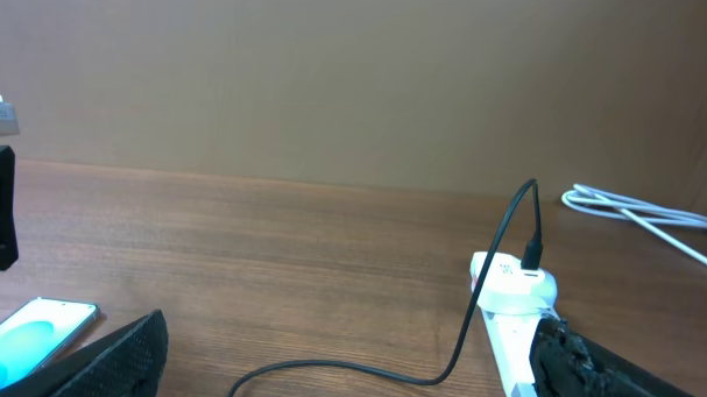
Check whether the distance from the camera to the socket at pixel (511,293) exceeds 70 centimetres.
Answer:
no
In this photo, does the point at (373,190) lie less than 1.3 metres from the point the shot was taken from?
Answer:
yes
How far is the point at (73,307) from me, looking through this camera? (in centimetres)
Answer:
approx. 33.6 centimetres
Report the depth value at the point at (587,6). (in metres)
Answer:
approx. 0.502 metres
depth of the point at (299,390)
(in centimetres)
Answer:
approx. 28.6 centimetres
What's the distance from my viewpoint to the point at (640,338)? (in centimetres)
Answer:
approx. 35.7 centimetres
